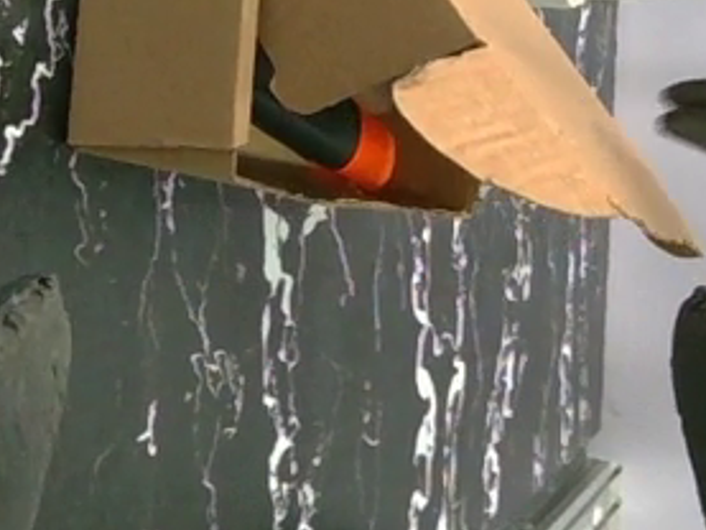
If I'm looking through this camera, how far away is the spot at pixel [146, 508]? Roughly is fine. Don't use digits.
thirty-three centimetres
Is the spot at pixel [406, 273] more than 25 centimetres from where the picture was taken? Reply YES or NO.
YES
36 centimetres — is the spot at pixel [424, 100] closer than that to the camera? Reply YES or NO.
YES
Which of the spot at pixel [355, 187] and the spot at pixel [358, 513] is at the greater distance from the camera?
the spot at pixel [358, 513]
